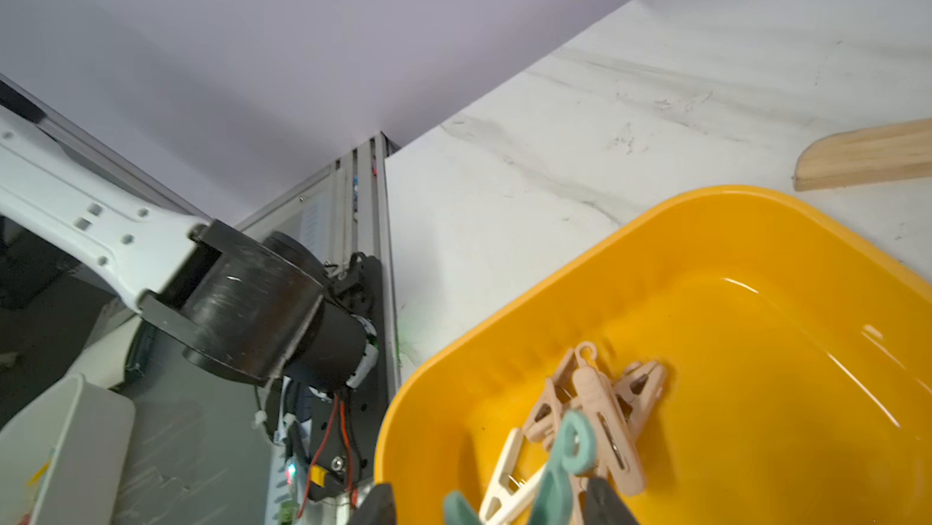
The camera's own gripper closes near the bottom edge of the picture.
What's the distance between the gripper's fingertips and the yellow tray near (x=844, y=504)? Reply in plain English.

Straight-line range from the fingertips to the yellow tray near (x=844, y=504): 17.2 centimetres.

